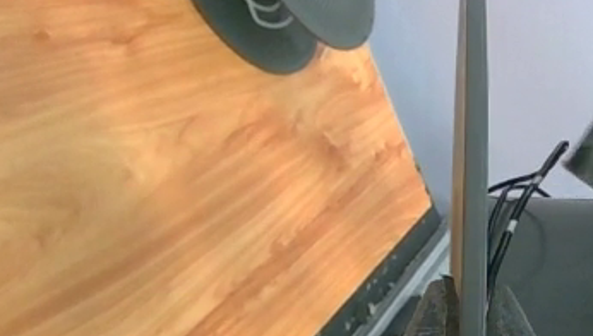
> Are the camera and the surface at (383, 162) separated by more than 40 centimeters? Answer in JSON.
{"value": true}
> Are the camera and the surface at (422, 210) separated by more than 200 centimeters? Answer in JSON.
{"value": false}
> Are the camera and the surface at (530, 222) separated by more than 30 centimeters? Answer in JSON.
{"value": false}
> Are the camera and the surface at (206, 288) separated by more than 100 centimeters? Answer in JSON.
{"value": false}
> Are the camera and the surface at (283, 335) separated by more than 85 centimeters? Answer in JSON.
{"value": false}
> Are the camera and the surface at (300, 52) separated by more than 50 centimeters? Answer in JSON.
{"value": true}
